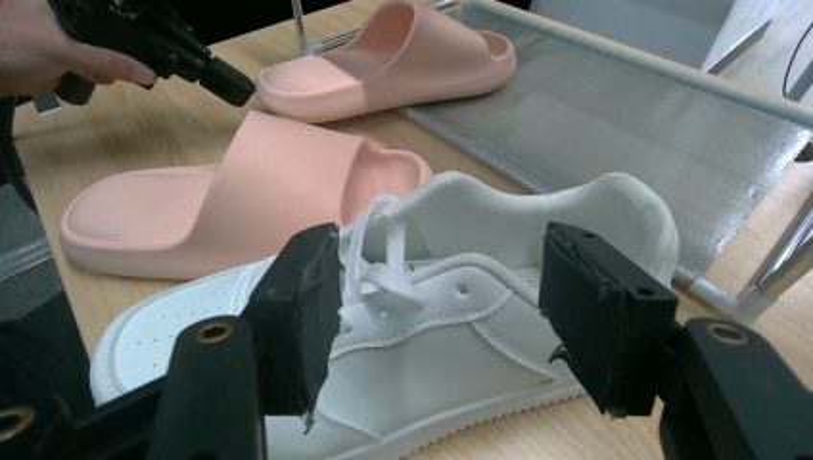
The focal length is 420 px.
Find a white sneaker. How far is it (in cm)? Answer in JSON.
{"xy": [447, 340], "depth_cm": 15.9}
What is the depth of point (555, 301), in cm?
9.4
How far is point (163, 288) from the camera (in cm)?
27.4
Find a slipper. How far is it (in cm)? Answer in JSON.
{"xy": [417, 60], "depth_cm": 36.9}
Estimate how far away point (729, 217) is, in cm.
30.0
